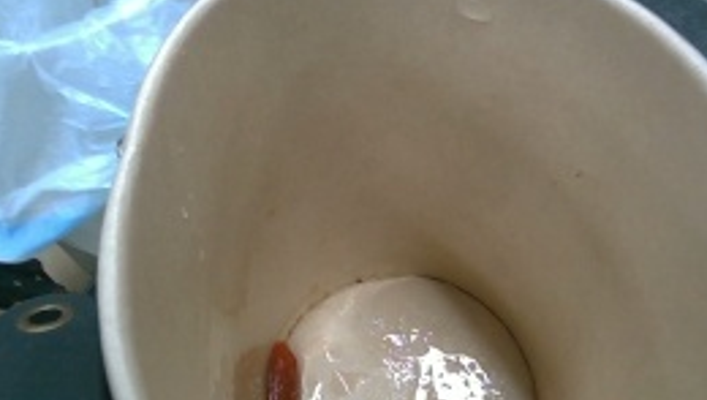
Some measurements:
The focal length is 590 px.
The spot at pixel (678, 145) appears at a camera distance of 7.9 cm.
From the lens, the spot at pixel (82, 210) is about 23.8 cm away.
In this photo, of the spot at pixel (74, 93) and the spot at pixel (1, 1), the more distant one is the spot at pixel (1, 1).
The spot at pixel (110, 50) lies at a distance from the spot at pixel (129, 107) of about 2.2 cm.
